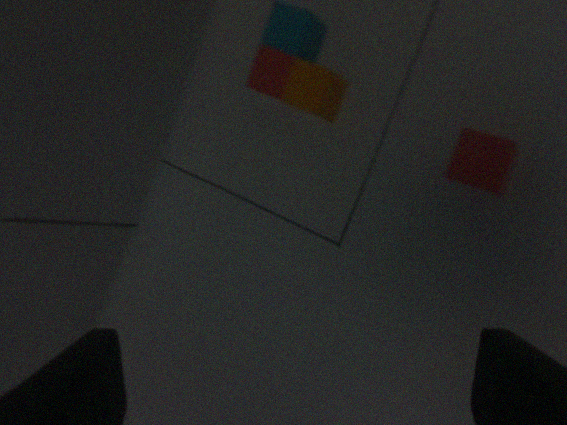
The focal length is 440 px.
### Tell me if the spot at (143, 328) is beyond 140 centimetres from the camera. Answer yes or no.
No

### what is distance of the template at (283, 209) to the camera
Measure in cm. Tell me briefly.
The template at (283, 209) sits about 56.5 centimetres away.

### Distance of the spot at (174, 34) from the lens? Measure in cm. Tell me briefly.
Roughly 57.6 centimetres.

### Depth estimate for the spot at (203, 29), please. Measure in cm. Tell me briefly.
Maybe 61.8 centimetres.

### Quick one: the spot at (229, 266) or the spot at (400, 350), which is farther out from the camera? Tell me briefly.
The spot at (229, 266) is further away.

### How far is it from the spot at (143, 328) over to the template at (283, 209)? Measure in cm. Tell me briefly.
Roughly 32.4 centimetres in a straight line.

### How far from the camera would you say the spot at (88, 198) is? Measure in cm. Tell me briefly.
It's about 55.4 centimetres away.

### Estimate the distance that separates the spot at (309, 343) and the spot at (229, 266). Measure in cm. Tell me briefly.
Best guess: 15.3 centimetres.

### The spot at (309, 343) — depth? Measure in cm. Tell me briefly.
The depth is 54.2 centimetres.

